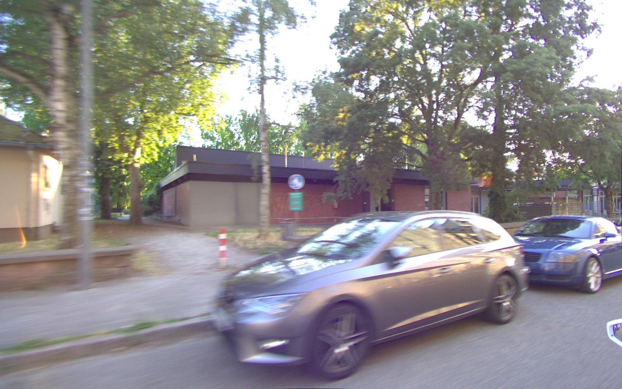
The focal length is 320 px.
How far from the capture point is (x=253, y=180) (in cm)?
2176

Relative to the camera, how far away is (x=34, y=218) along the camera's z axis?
1110cm

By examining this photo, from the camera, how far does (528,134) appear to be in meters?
11.3

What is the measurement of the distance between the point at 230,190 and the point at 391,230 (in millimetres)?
18764

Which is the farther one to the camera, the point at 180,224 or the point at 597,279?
the point at 180,224

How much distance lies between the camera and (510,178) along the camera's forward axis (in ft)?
50.6

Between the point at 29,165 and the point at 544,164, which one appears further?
the point at 544,164

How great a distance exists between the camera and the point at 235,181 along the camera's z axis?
21064mm

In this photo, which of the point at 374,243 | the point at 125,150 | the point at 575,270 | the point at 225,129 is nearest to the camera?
the point at 374,243

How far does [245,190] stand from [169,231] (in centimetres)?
754

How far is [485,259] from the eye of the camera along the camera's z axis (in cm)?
409

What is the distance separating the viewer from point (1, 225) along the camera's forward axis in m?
10.7

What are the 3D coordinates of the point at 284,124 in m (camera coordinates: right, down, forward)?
(-1.14, -2.75, 12.58)

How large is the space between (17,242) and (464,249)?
462 inches

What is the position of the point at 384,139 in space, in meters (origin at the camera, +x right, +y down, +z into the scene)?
(3.09, -2.40, 13.95)

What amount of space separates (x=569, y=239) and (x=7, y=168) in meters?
15.9

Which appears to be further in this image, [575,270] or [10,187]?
[10,187]

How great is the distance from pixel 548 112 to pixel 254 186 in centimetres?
1664

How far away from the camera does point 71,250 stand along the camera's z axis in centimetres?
558

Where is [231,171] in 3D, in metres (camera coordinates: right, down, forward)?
(-5.14, -1.50, 19.93)

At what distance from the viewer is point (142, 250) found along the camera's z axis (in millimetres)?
8034

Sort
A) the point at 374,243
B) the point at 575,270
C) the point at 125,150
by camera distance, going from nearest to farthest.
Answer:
the point at 374,243, the point at 575,270, the point at 125,150

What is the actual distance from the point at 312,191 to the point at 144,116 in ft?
38.9
